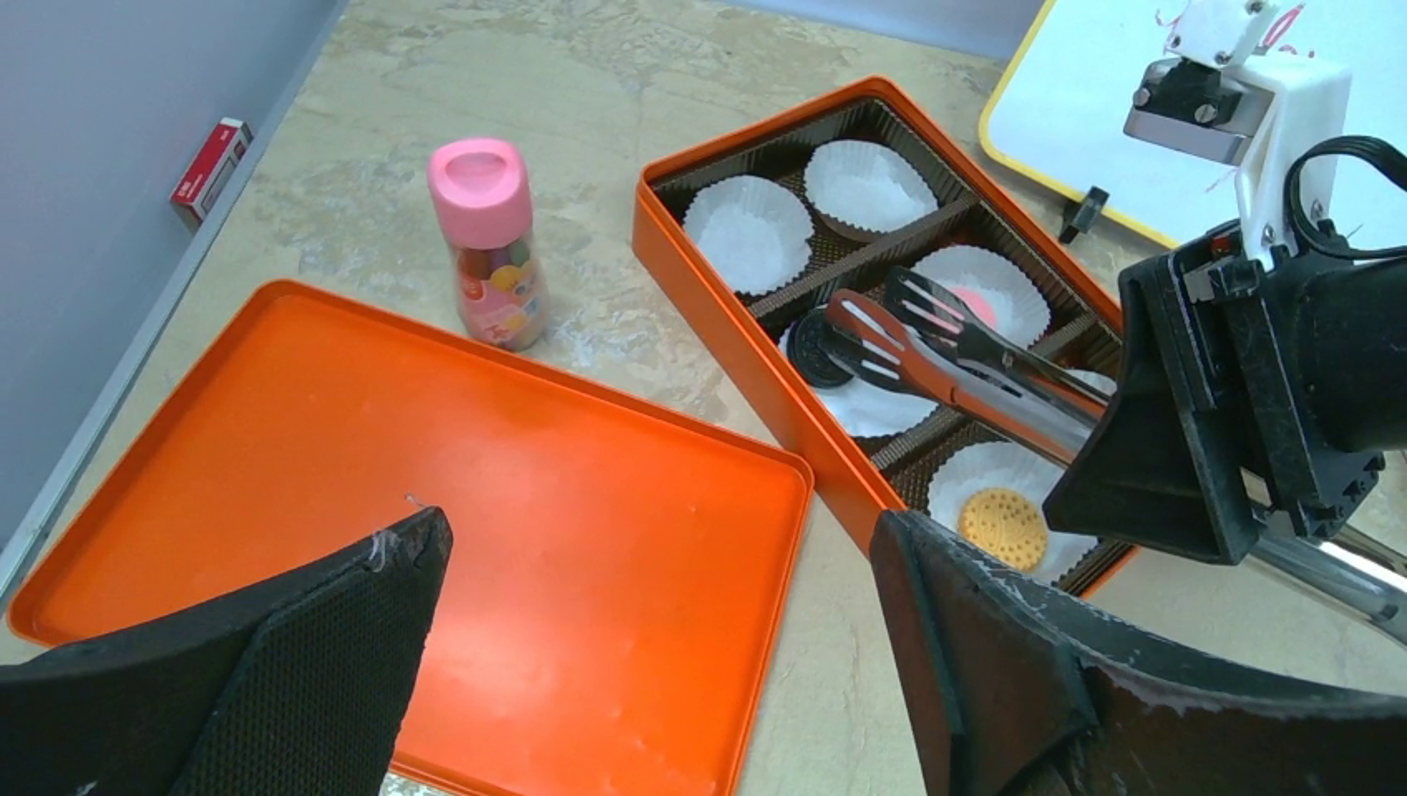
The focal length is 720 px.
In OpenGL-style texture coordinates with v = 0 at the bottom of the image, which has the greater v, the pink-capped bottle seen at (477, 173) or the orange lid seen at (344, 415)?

The pink-capped bottle.

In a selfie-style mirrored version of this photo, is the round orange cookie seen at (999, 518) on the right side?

No.

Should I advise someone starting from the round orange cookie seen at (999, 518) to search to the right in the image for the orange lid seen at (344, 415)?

No.

